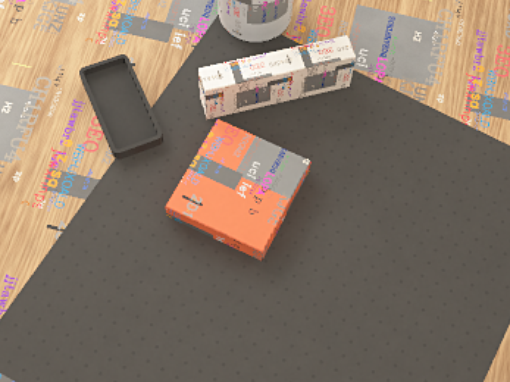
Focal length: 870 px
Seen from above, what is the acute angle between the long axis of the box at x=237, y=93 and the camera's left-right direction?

16 degrees.

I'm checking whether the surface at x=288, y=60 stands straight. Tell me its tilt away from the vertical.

90 degrees.

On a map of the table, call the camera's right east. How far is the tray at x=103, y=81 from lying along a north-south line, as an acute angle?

27 degrees.

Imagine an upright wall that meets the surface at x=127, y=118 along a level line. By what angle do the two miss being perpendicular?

0 degrees.

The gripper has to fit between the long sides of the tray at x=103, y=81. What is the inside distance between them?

4 cm.

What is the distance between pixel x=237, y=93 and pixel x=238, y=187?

8 cm.

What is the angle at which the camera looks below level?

65 degrees.

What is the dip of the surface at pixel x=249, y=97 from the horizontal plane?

90 degrees.

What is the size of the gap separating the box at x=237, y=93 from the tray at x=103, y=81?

4 cm.

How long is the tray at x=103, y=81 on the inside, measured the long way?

8 cm.

